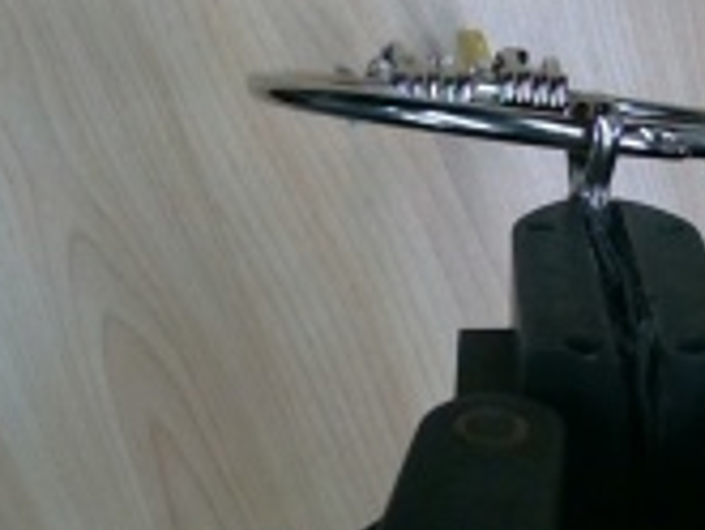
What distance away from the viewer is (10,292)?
325 millimetres

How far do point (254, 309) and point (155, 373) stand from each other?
3.9cm

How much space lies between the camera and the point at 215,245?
1.046ft

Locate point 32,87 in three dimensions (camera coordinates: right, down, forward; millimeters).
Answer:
(-99, -56, 311)

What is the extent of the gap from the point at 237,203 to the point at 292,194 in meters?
0.018

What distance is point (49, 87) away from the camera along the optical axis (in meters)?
0.311

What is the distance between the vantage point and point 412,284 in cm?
31.9

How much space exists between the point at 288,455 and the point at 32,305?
0.097m

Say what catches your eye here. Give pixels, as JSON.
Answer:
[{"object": "keyring", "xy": [553, 113]}]

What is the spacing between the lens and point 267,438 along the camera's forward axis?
13.10 inches

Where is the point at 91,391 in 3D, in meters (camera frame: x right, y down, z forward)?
(-0.084, 0.041, 0.330)

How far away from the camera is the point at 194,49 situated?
0.306 metres

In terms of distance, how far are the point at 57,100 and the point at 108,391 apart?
0.097 m

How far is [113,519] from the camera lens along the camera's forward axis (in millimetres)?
341

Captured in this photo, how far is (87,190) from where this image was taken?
31.7cm
